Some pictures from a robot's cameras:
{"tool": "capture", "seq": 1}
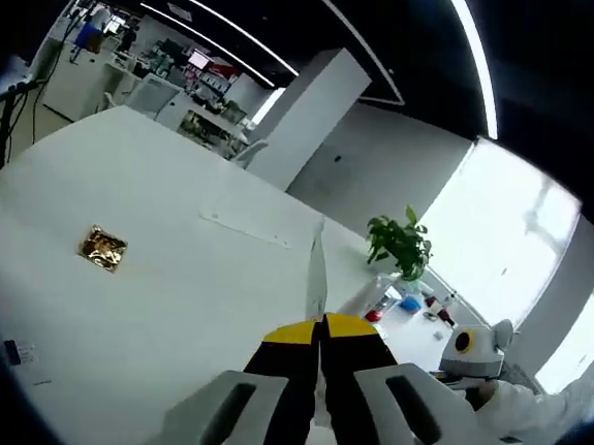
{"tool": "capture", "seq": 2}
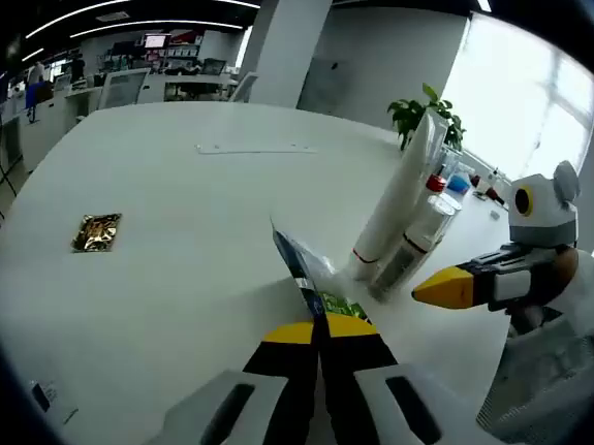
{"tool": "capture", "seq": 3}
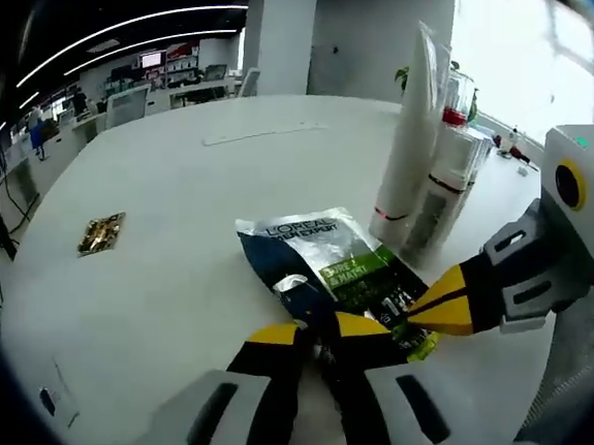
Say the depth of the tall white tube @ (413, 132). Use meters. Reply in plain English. Measured from the camera, the tall white tube @ (413, 132) is 0.12 m away.
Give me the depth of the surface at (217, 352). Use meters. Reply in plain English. Along the camera's viewing axis, the surface at (217, 352) is 0.11 m out.
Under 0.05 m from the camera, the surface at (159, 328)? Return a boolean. false
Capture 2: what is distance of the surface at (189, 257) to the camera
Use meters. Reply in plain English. The depth at the surface at (189, 257) is 0.20 m.
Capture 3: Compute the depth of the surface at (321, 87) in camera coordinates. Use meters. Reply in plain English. The photo places the surface at (321, 87) at a depth of 3.08 m.
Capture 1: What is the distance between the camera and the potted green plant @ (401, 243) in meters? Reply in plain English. The z-distance from the camera to the potted green plant @ (401, 243) is 0.92 m.
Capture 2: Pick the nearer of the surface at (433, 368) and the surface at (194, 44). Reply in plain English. When the surface at (433, 368) and the surface at (194, 44) are compared by distance to the camera, the closer is the surface at (433, 368).
